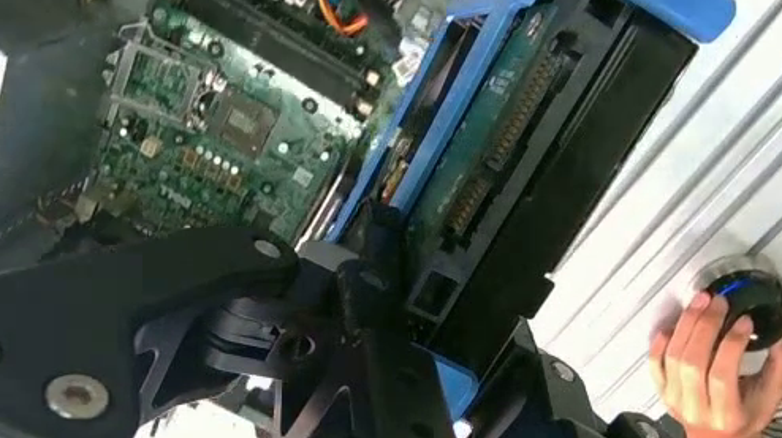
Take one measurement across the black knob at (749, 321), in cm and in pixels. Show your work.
Actual size ≈ 6.2 cm
Opposite edges: (741, 271), (755, 351)
Size in pixels = √((755 − 741)² + (351 − 271)²) = 81 px
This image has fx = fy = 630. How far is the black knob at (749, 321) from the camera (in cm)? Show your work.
Distance = focal length × actual size ÷ size in pixels = 630 × 6.2 ÷ 81 = 48.2 cm
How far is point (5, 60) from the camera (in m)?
0.32
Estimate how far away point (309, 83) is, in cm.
43.6
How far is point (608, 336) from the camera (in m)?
0.55
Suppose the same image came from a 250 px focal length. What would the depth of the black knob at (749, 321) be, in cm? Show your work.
Distance = focal length × actual size ÷ size in pixels = 250 × 6.2 ÷ 81 = 19.1 cm
